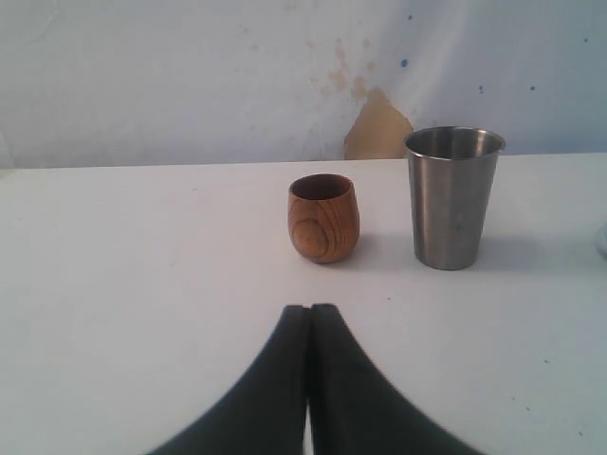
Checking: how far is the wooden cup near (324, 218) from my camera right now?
429 mm, roughly.
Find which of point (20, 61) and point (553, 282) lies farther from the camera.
My answer is point (20, 61).
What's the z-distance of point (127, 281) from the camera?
Roughly 467 mm from the viewpoint.
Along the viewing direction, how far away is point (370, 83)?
It's about 701 mm away.
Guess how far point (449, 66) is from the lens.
The camera is 676 mm from point (449, 66).
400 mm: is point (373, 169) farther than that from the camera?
Yes.
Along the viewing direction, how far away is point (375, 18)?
655 mm from the camera.
